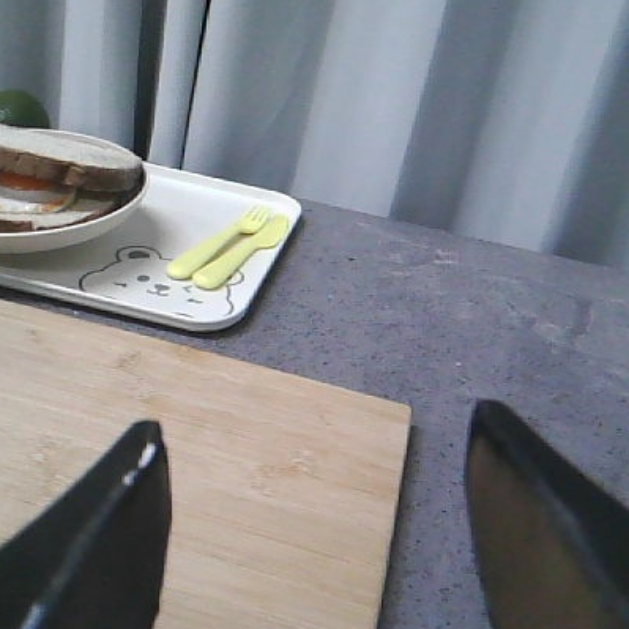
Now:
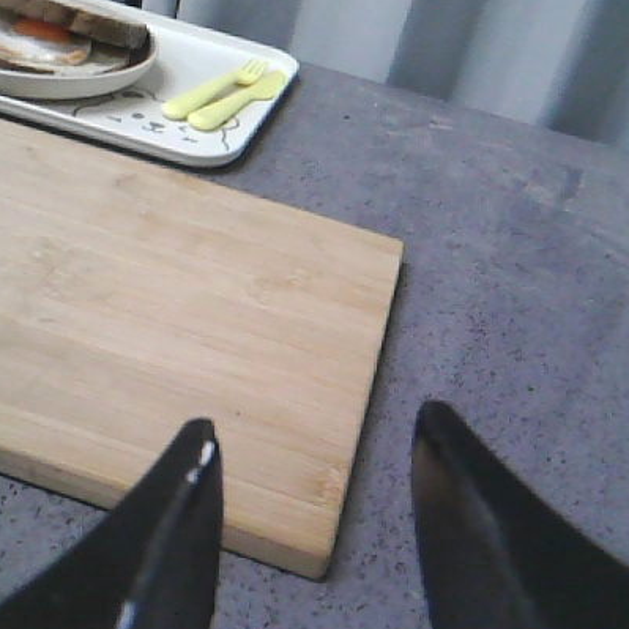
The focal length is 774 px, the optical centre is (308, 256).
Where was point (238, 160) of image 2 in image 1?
[243, 319]
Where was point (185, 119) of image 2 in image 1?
[190, 278]
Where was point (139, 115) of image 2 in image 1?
[144, 278]
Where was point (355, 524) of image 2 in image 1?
out of view
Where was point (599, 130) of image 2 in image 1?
[606, 251]
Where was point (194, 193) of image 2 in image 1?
[198, 367]
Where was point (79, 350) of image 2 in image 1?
hidden
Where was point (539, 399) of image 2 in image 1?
hidden
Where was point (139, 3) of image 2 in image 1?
[146, 152]
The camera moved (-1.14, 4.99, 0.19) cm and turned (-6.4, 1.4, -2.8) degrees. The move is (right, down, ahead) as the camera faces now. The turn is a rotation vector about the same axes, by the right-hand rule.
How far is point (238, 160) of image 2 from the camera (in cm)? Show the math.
In image 1: (243, 319)
Lens distortion: small
With the camera's turn undone = (243, 319) rotated by (6.4, -1.4, 2.8) degrees = (223, 229)
Parallax in y = 229 - 160 = 69 px
Pixels from centre = 229 - 256 = -27 px
Depth = (focal length × move down - pixels from centre × move ahead) / parallax = (774 × 4.99 - (-27) × 0.19) / 69 = (3862.26 - (-5.13)) / 69 = 3867.39 / 69 = 56.0 cm
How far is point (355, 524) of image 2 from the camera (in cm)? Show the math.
In image 1: out of view, so can't triangulate
Depth ≈ 31.0 cm
